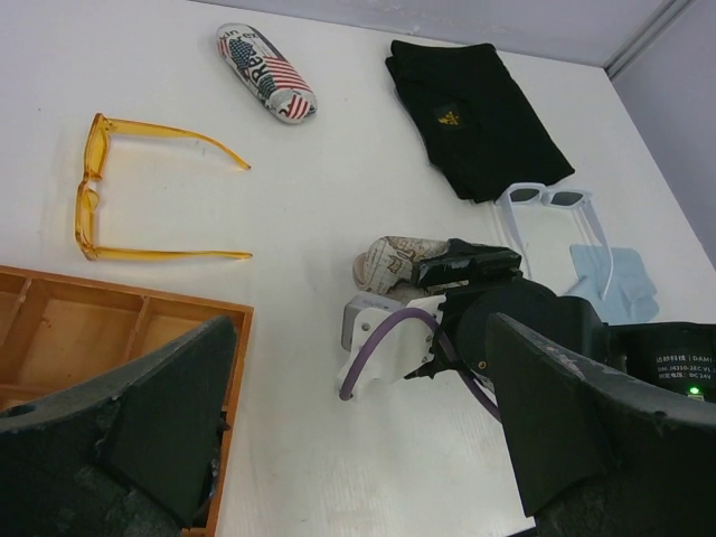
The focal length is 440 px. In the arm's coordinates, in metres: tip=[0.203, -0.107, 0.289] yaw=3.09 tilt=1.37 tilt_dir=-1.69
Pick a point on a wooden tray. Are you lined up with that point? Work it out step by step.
Wooden tray: pixel (68, 329)
Going straight down, the gripper lands at: (262, 429)
Offset right in the picture ≈ -0.171 m
Offset up in the picture ≈ 0.073 m
Picture right, in the arm's axes = (cos(yaw), sin(yaw)) = (cos(3.09), sin(3.09)) = (-0.999, 0.052)
Picture up, in the arm's axes = (-sin(yaw), cos(yaw)) = (-0.052, -0.999)
Move = offset right × picture right + offset up × picture up = -0.171 × (-0.999, 0.052) + 0.073 × (-0.052, -0.999) = (0.167, -0.082) m
Goal = tip + move = (0.203, -0.107) + (0.167, -0.082) = (0.370, -0.189) m
Distance to move = √(0.167² + (-0.082)²) = 0.186 m
Lined up (within 0.02 m)? 0.186 ≥ 0.02, so no
